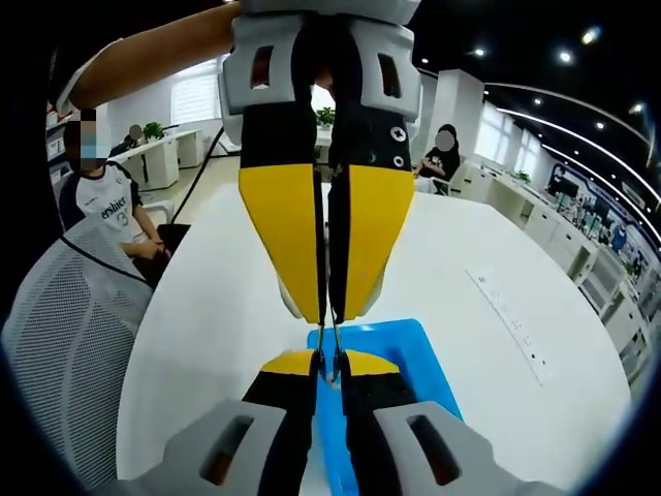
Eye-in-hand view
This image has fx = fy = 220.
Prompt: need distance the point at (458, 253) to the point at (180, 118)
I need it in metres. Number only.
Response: 5.134

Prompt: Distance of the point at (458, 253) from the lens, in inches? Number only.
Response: 17.5

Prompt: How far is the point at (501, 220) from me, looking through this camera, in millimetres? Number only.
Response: 723

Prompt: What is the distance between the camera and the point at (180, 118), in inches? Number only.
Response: 119.6

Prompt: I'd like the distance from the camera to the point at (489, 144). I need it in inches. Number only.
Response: 141.1

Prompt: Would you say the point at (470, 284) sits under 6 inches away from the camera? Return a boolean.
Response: False

